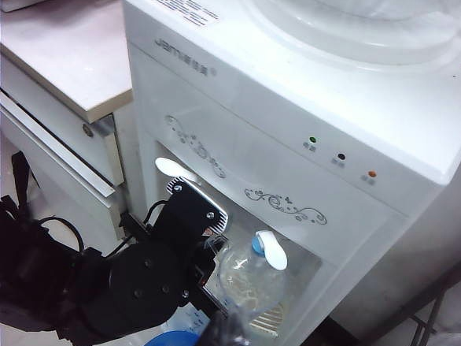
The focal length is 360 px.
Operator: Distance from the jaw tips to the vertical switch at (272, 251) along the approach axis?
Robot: about 20 centimetres
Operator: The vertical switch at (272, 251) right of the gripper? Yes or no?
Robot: yes
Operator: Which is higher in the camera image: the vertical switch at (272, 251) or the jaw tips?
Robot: the vertical switch at (272, 251)
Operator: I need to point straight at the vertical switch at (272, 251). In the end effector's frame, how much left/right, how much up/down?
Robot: 2 centimetres to the right, then 17 centimetres down
